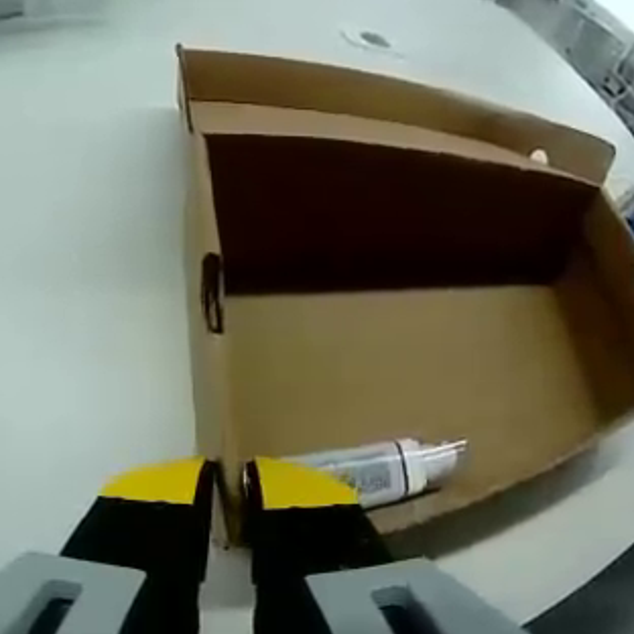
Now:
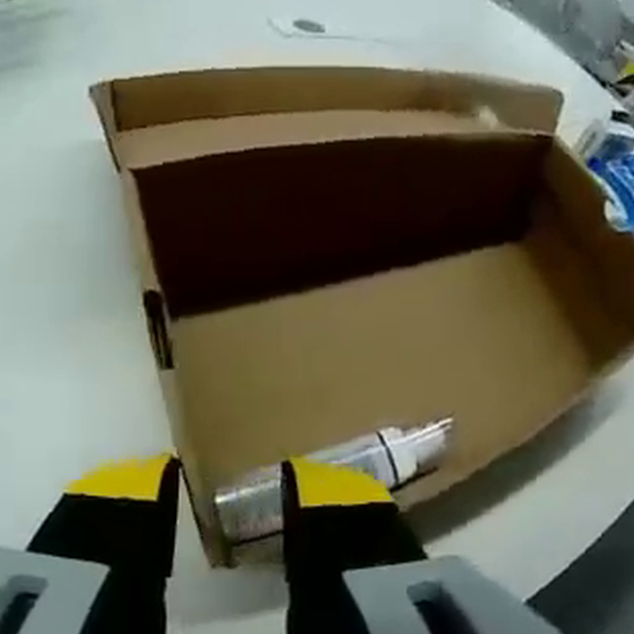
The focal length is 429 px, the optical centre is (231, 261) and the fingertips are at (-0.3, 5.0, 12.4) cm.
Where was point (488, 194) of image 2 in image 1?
[531, 232]
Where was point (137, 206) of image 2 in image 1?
[206, 170]
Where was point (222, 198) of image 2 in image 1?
[287, 181]
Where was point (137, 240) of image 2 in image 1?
[200, 205]
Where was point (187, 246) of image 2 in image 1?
[249, 221]
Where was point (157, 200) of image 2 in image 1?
[226, 169]
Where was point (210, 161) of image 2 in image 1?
[282, 142]
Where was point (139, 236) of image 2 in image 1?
[204, 200]
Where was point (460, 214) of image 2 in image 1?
[501, 247]
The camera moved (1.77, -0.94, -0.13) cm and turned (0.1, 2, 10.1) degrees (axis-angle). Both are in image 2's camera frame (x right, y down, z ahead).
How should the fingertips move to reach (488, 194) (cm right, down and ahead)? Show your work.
In image 1: (531, 232)
Lens distortion: too large to triangulate
Depth ≈ 25.7 cm
Right of the camera ≈ 17.9 cm
Down from the camera ≈ -4.7 cm
From the fingertips = (right, down, depth) - fingertips = (17.9, -4.7, 25.7) - (-0.3, 5.0, 12.4) = (18.2, -9.7, 13.3) cm
If I closed now, would that point be between the fingertips? no
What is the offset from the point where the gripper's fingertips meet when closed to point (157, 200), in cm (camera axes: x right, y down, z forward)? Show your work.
In image 1: (226, 169)
Lens distortion: small
Corrected for the turn = (226, 169) rotated by (-0.1, -2, -10.1) degrees = (195, 173)
Shift in x = 195 - 157 = 38 px
Pixels from centre = 195 - 231 = -36 px
Depth = (focal length × move right - pixels from centre × move ahead) / shift = (429 × 1.77 - (-36) × (-0.13)) / 38 = (759.33 - 4.68) / 38 = 754.65 / 38 = 19.9 cm
Right of the camera = (x - centre x) × depth / focal length = (157 - 231) × 19.9 / 429 = -3.4 cm
Down from the camera = (y - centre y) × depth / focal length = (200 - 261) × 19.9 / 429 = -2.8 cm
From the fingertips = (right, down, depth) - fingertips = (-3.4, -2.8, 19.9) - (-0.3, 5.0, 12.4) = (-3.1, -7.8, 7.5) cm
If I closed now, would that point be between the fingertips? no
